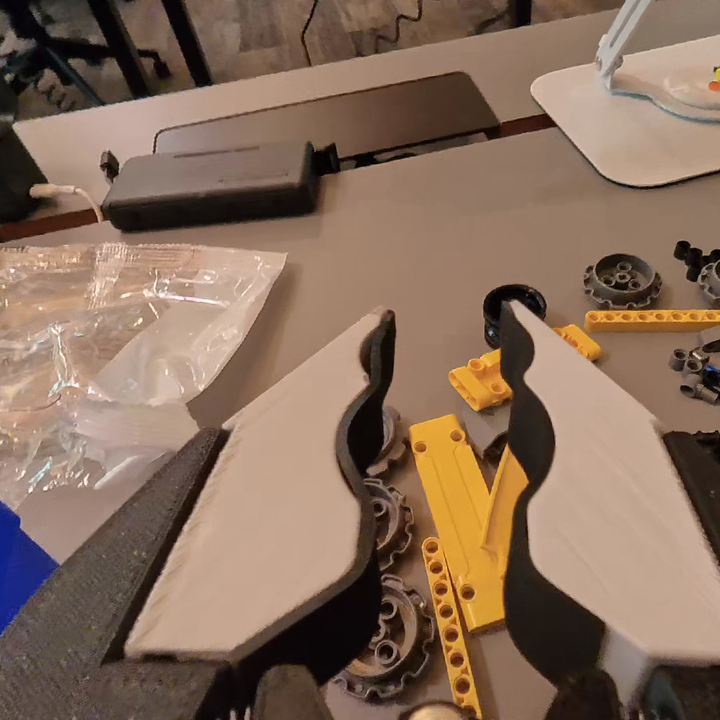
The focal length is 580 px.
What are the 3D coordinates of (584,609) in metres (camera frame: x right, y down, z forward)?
(0.027, 0.029, 0.063)

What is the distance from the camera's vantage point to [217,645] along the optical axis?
66 millimetres

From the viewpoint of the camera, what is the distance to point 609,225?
32.4cm

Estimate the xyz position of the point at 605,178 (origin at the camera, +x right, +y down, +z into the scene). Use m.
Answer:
(0.161, -0.118, 0.353)

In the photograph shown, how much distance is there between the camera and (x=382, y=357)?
0.398 feet

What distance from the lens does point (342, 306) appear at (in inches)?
12.65

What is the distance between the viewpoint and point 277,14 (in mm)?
2730

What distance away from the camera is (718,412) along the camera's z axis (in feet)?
0.760

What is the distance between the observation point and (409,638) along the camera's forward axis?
18.9cm

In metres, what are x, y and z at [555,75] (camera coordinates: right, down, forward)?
(0.159, -0.226, 0.442)

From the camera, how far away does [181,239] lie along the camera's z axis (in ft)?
1.275

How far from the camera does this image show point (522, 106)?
428 millimetres
